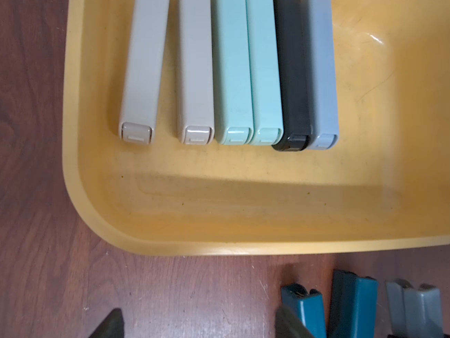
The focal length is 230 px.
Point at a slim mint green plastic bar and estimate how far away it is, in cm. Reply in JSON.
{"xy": [233, 100], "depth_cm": 19.3}
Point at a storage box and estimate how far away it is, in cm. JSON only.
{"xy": [384, 192], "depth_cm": 27.6}
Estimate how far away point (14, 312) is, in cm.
17.0
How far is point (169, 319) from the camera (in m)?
0.200
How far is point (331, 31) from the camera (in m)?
0.225
